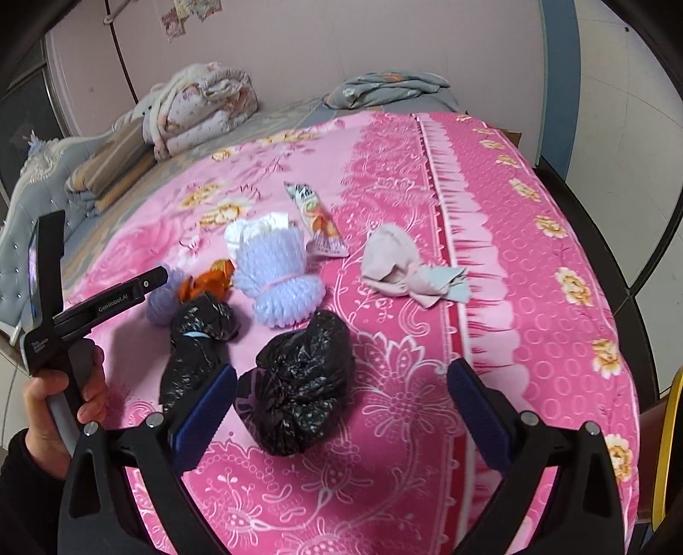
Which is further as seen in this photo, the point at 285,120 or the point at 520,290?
the point at 285,120

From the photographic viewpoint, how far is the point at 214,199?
1.367ft

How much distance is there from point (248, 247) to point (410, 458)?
0.636 ft

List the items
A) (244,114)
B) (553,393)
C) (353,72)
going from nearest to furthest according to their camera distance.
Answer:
1. (553,393)
2. (353,72)
3. (244,114)

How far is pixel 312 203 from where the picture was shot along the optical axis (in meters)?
0.283

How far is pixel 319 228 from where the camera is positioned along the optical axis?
257 mm

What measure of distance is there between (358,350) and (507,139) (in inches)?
22.69

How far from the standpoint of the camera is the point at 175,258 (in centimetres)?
32.9

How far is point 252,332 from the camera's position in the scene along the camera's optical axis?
0.696ft

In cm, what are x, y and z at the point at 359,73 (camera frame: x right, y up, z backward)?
(9.9, 125.9, -113.7)

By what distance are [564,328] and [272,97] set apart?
6.119ft

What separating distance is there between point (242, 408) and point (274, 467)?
46mm

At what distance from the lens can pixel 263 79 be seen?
4.037ft

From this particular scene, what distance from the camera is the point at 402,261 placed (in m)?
0.195

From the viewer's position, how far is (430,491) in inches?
4.22

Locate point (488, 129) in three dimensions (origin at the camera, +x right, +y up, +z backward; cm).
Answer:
(34.2, 37.7, -45.9)

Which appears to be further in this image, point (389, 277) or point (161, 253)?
point (161, 253)

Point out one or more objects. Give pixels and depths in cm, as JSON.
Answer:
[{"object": "snack packet", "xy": [316, 222], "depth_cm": 26.2}, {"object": "pink crumpled cloth", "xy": [397, 261], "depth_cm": 19.4}]
